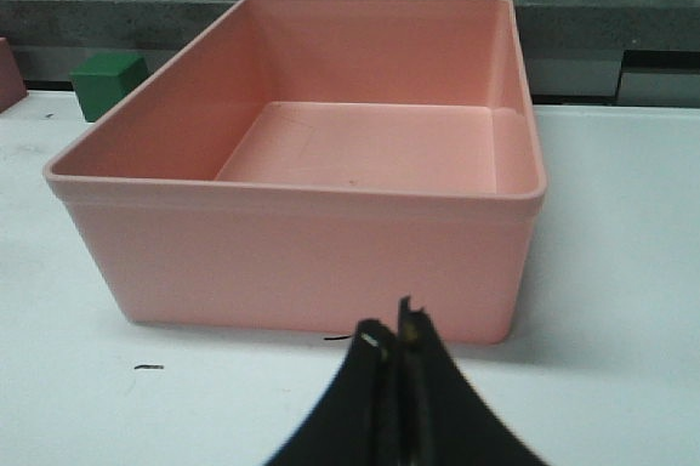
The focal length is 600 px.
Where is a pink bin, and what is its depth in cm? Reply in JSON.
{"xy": [330, 159], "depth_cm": 48.8}
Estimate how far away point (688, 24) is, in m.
0.510
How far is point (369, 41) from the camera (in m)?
0.539
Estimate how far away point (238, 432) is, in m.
0.280
